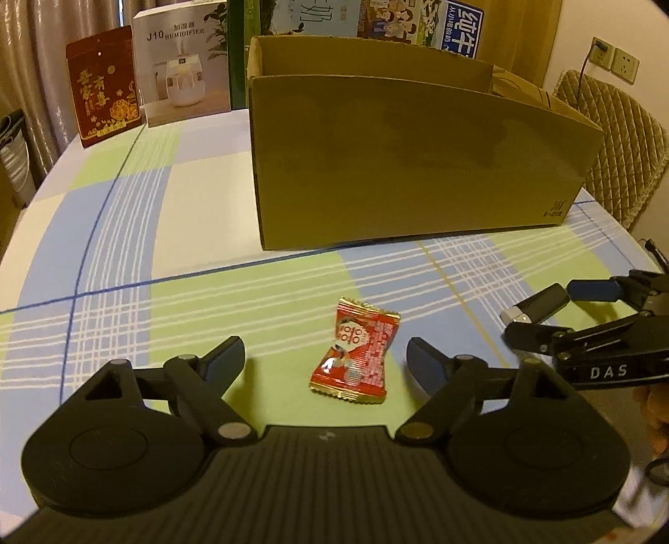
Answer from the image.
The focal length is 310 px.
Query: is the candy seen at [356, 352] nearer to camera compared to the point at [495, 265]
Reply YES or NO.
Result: YES
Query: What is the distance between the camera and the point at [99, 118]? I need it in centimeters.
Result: 33.3 cm
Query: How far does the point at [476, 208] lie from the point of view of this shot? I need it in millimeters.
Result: 239 mm
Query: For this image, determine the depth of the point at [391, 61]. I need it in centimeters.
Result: 31.4 cm
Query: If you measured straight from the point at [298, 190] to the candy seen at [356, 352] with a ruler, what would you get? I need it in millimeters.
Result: 104 mm
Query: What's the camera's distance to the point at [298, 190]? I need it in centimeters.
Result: 19.4 cm
